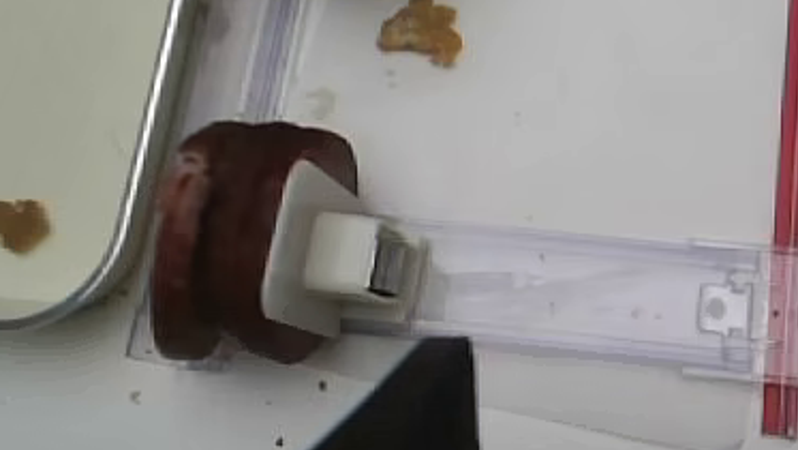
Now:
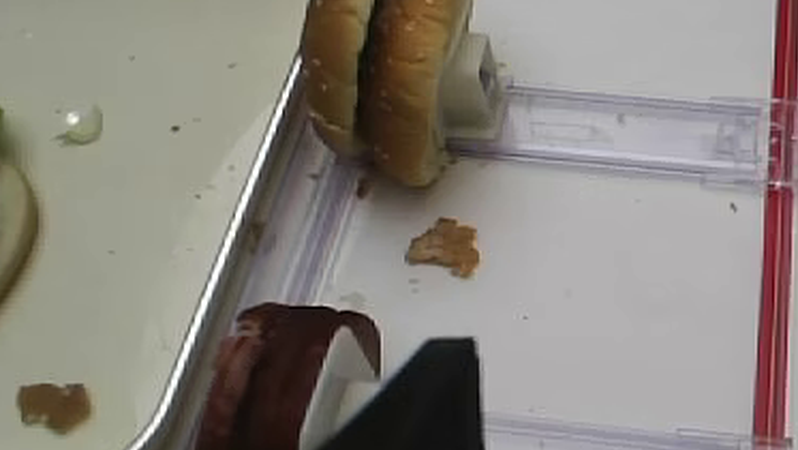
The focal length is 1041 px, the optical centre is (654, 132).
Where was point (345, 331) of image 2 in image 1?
[303, 163]
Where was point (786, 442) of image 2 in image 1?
out of view
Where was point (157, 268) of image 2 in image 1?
[97, 62]
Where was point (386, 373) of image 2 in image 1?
[367, 179]
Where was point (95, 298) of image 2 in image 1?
[33, 99]
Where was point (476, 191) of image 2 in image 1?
out of view
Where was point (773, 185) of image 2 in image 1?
out of view
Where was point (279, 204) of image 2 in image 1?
out of view
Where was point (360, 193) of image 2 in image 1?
out of view
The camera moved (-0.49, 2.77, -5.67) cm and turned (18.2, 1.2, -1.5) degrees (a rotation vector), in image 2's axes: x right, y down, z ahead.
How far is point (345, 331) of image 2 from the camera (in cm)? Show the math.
Same point in image 1: (303, 163)
Lens distortion: small
With the camera's turn undone = (303, 163) rotated by (-18.2, -1.2, 1.5) degrees = (251, 500)
Disparity in y = 500 - 331 = 169 px
Pixels from centre = 500 - 132 = 368 px
Depth = (focal length * move down - pixels from centre * move ahead) / disparity = (1041 * 2.77 - 368 * (-5.67)) / 169 = (2883.57 - (-2086.56)) / 169 = 4970.13 / 169 = 29.4 cm
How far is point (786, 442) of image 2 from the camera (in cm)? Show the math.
Same point in image 1: out of view, so can't triangulate
Estimated depth ≈ 32.8 cm
